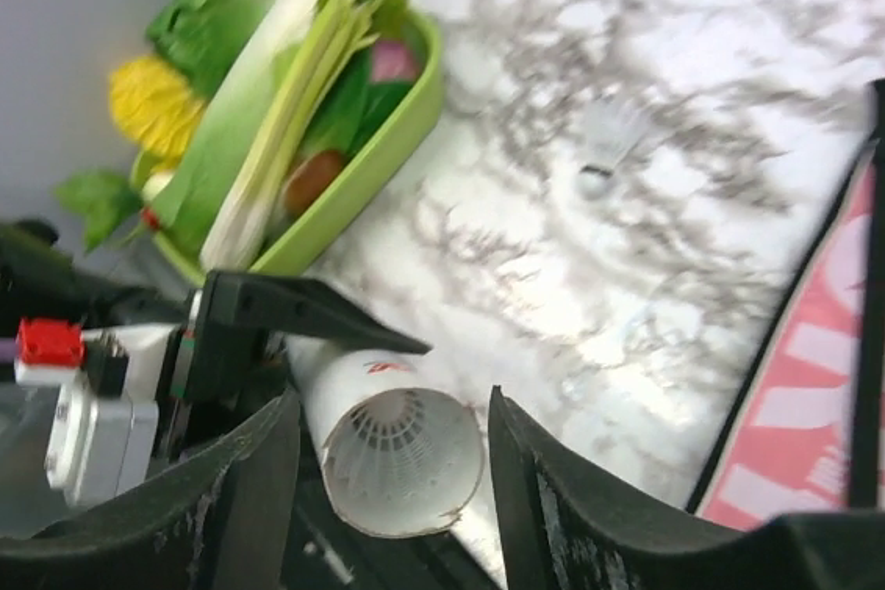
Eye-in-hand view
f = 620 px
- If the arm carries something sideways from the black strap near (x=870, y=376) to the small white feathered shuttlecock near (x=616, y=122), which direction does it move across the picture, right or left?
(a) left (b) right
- a
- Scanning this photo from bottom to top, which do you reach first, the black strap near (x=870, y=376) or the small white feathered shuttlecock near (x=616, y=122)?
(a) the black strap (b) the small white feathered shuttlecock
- a
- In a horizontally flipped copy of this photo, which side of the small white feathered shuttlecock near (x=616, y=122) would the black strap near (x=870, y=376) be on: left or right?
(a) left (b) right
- a
